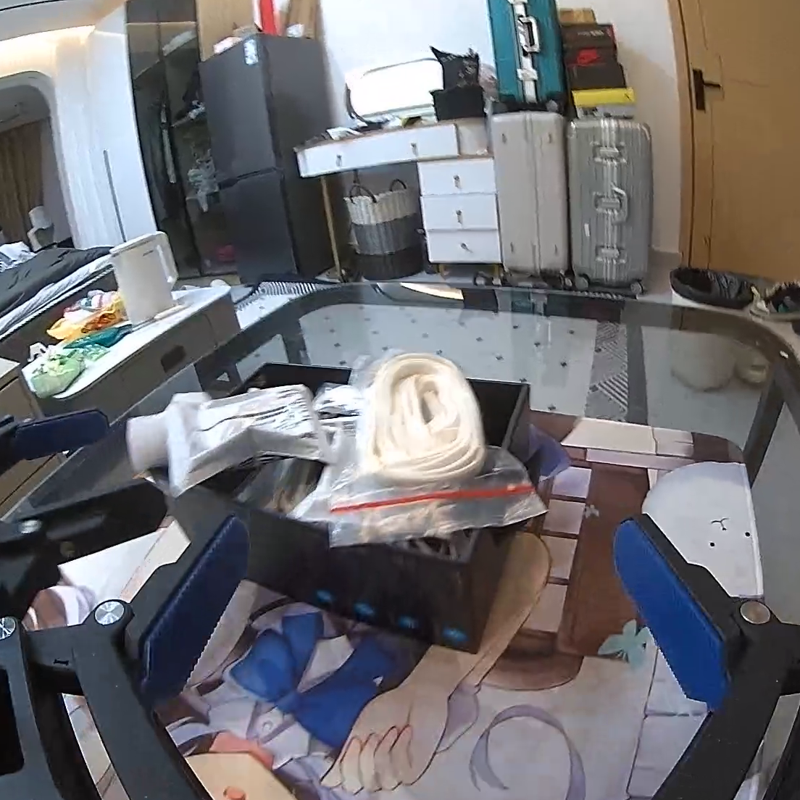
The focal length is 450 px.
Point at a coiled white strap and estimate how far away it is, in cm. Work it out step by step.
Location: (425, 430)
Edges: (359, 418), (482, 418)
Size in pixels = 482 − 359 = 123 px
Real size ≈ 5.3 cm
Distance = focal length × real size ÷ size in pixels = 450 × 5.3 ÷ 123 = 19.4 cm
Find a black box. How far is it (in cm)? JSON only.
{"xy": [411, 582], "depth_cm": 15.8}
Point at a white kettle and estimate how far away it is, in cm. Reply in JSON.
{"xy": [144, 285], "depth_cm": 97.2}
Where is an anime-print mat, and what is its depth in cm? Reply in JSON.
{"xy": [483, 727], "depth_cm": 14.6}
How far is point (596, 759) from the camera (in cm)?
12.4
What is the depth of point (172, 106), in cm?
201.8
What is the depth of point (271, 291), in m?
2.258
